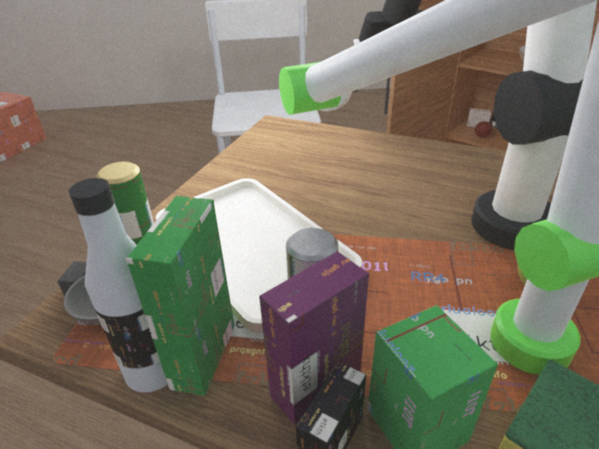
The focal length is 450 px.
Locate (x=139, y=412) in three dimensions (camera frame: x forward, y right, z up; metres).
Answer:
(0.462, -0.162, -0.191)

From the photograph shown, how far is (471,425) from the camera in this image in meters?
0.399

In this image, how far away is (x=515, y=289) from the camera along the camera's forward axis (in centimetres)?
57.7

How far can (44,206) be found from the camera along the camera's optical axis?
7.266 ft

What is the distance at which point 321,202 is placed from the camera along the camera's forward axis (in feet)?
2.461

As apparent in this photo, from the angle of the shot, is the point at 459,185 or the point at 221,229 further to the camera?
the point at 459,185

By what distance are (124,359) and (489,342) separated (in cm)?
39.0

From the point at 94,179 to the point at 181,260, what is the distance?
0.316 feet

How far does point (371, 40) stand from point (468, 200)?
0.355 metres

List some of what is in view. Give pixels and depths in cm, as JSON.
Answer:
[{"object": "box", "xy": [185, 292], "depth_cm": 39.2}]

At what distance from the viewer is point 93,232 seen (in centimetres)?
36.7

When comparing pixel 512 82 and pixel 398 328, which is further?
pixel 512 82

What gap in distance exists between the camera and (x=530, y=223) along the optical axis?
0.630 m

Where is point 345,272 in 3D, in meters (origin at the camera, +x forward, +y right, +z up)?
(0.396, 0.040, -0.042)

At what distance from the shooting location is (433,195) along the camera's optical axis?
757 millimetres

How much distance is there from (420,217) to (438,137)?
1374 mm

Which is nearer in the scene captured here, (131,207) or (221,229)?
(131,207)

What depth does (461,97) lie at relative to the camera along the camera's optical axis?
198.7 cm
